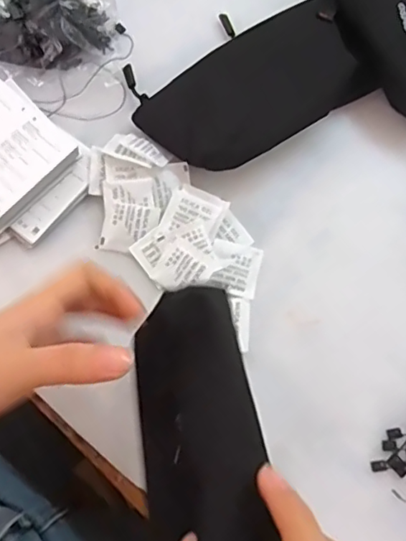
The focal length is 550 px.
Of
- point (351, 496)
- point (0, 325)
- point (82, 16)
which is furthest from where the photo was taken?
point (82, 16)

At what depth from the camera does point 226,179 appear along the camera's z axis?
0.44 metres

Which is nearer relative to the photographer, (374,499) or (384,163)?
(374,499)

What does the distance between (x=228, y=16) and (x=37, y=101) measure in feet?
0.64

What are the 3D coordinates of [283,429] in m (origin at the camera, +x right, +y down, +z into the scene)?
(0.057, 0.112, 0.408)

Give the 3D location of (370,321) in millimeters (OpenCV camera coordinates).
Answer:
(129, 38, 437)

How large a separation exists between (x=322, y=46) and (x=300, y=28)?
27mm

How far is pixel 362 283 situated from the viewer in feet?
1.47

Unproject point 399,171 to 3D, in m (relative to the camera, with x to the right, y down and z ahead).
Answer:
(0.168, -0.086, 0.475)

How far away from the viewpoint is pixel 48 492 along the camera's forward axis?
456 millimetres

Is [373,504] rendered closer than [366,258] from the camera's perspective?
Yes

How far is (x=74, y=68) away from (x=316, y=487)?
38.9 cm

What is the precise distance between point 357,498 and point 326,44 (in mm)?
351

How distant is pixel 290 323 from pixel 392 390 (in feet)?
0.28

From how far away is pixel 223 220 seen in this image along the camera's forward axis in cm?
43.3

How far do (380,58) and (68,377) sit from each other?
38.3 centimetres

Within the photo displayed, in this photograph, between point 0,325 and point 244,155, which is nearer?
point 0,325

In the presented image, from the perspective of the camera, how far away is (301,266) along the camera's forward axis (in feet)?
1.46

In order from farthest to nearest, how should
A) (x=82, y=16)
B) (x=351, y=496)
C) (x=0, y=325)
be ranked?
(x=82, y=16), (x=351, y=496), (x=0, y=325)

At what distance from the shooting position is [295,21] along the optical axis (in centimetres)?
46.7

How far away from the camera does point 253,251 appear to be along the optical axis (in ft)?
1.42

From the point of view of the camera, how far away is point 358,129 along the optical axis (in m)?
0.48

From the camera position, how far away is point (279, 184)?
0.46 metres
